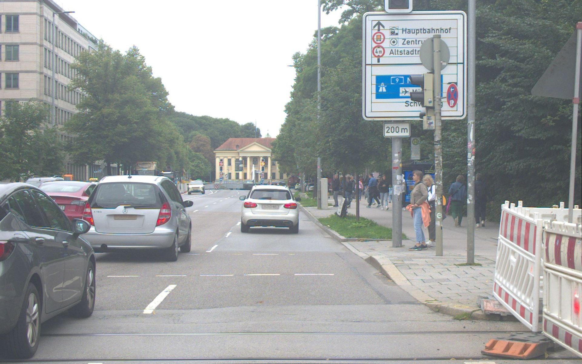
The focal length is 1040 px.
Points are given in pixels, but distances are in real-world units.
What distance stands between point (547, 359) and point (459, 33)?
51.4 ft

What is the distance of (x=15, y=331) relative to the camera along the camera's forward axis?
7790 millimetres

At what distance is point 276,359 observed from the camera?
8.51 metres

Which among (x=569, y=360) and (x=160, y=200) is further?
(x=160, y=200)

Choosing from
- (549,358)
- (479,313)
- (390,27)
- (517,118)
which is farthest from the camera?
(517,118)

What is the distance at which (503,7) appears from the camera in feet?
104

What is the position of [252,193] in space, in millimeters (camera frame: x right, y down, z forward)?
(-1066, 445, 30553)

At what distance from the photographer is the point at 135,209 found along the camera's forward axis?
17946 millimetres

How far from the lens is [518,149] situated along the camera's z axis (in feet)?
103

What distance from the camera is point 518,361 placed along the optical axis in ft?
27.2

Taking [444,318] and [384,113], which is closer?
[444,318]

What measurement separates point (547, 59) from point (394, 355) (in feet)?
63.8

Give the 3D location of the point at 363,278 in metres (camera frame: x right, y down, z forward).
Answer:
(1.09, 1.46, 15.23)

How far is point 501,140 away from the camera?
1343 inches

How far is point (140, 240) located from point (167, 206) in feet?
2.47

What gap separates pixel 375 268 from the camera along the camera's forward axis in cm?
1716

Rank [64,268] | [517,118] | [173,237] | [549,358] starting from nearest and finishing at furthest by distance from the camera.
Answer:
[549,358]
[64,268]
[173,237]
[517,118]

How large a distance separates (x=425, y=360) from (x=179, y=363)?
2.01 meters

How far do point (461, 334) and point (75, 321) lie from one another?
3.85 metres

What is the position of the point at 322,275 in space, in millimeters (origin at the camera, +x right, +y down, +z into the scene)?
(498, 1458, 15727)

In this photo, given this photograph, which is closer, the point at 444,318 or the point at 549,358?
the point at 549,358

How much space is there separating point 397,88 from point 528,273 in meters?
14.2

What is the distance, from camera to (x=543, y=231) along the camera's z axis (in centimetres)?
884
